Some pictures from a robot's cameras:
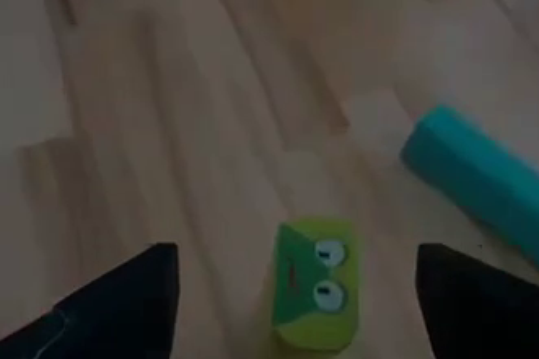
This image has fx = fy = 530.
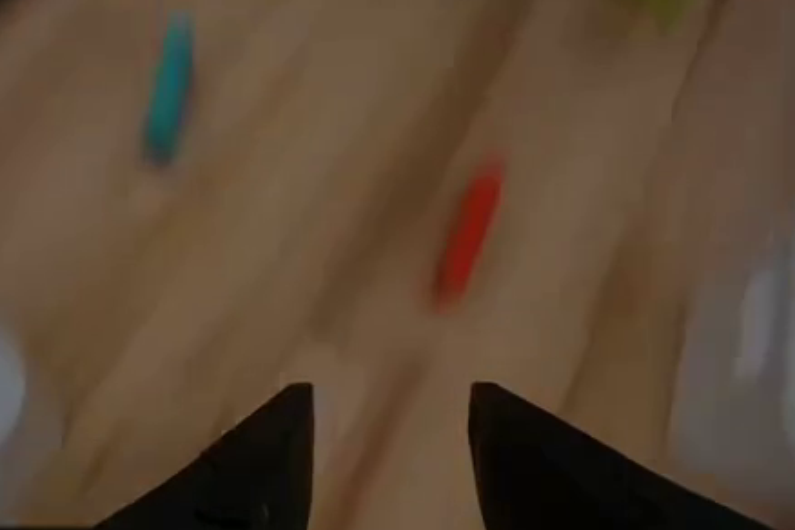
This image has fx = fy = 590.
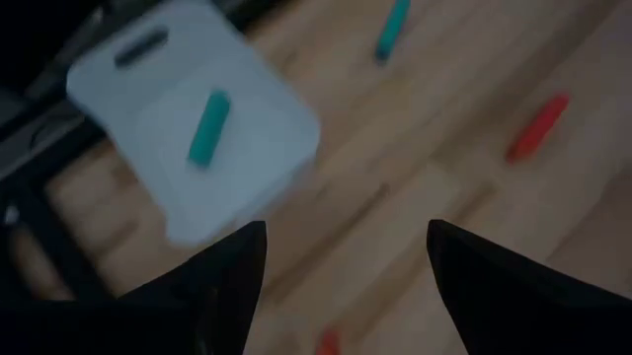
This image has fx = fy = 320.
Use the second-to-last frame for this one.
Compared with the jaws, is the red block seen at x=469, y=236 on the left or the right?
right
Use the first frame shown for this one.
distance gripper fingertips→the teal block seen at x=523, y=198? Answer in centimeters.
9.0
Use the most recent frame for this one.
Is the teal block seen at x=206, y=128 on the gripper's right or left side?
left
